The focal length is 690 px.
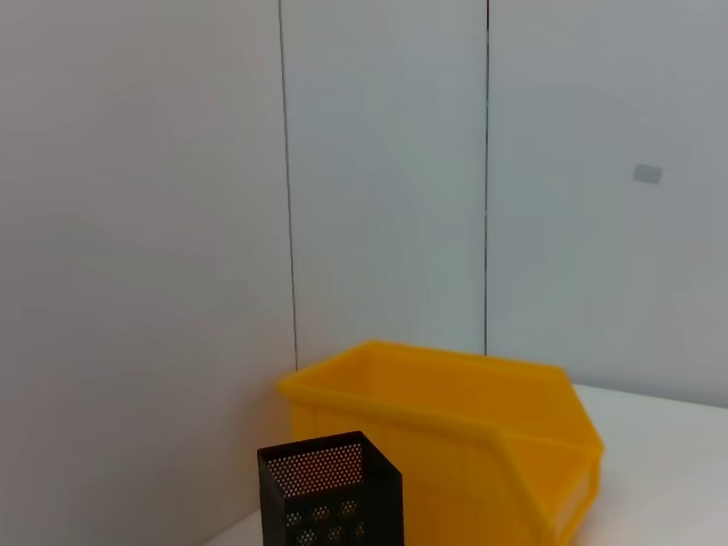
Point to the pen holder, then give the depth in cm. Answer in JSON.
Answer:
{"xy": [331, 490], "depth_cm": 39.0}

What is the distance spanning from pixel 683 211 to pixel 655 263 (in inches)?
2.64

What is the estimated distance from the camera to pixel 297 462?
456 mm

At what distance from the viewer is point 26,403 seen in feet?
1.33

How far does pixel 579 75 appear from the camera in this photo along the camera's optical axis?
2.761 ft

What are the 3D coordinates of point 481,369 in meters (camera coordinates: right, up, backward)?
(0.106, -0.079, -0.586)

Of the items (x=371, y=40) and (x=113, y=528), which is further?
(x=371, y=40)

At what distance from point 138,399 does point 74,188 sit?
0.486 feet

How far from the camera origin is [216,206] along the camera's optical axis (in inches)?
20.55

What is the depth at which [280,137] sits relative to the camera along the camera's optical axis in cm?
58.0

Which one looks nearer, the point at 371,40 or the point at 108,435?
the point at 108,435

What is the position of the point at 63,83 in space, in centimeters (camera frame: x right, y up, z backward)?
(-17.2, 11.3, -41.0)

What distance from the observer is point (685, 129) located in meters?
0.79

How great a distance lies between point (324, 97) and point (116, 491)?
36.9 cm

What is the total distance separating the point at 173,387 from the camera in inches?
19.65

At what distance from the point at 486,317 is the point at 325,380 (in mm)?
426

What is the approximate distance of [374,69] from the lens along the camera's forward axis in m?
0.69

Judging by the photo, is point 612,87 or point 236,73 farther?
point 612,87

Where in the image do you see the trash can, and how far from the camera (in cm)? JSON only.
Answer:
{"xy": [454, 438], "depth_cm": 46.7}
